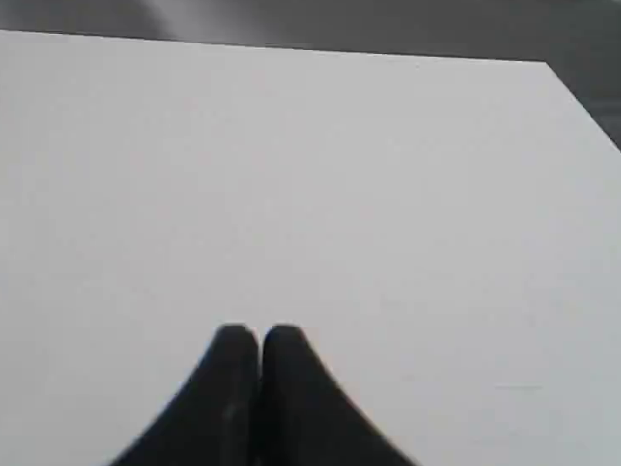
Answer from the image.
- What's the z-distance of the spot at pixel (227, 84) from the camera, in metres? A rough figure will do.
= 0.62
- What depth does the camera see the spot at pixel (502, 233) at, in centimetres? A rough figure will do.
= 50
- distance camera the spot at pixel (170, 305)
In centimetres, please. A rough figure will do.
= 39
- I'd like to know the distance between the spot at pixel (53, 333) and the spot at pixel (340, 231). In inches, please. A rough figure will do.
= 7
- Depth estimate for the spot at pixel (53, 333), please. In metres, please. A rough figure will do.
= 0.36
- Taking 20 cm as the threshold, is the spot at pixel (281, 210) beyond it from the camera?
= yes
